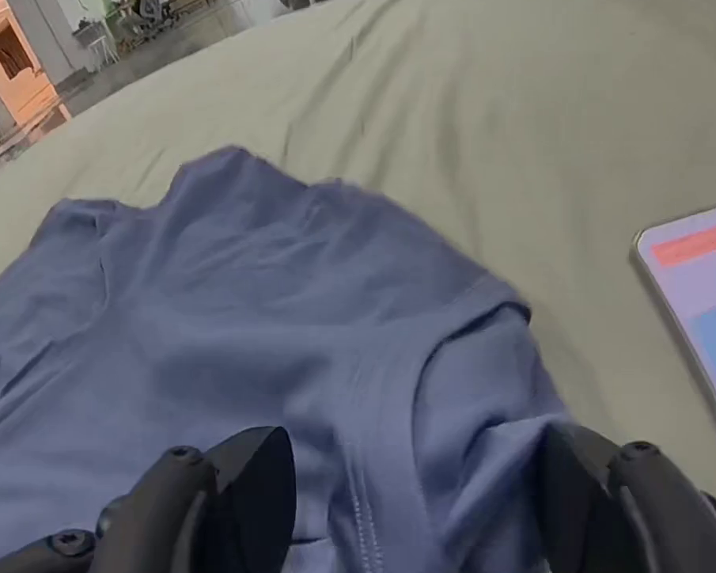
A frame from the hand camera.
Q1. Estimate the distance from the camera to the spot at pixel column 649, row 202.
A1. Around 0.210 m.

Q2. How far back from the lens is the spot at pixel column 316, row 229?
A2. Its depth is about 0.259 m.

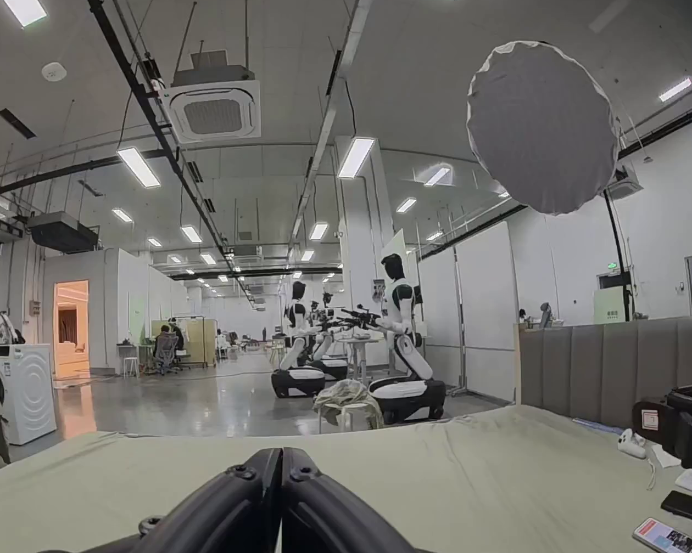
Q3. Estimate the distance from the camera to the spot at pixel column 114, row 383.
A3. Around 4.648 m.

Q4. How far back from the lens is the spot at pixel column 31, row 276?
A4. Its depth is about 4.748 m.

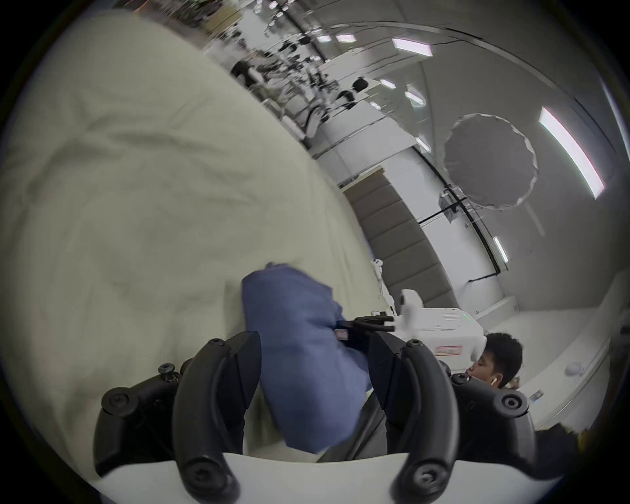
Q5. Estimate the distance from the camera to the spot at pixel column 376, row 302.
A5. Around 0.613 m.

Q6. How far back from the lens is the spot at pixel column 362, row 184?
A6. Its depth is about 1.304 m.

